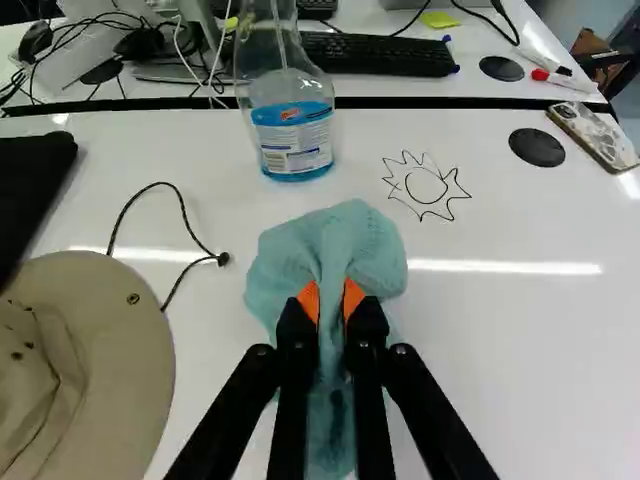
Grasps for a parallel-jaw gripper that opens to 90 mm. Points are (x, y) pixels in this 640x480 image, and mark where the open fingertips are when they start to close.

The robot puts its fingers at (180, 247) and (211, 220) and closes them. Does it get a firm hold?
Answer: Yes

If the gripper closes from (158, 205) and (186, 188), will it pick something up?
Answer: No

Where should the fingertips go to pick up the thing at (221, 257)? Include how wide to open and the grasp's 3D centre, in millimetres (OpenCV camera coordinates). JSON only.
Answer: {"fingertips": [[183, 232], [204, 219]], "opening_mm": 30, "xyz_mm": [-179, -31, 317]}

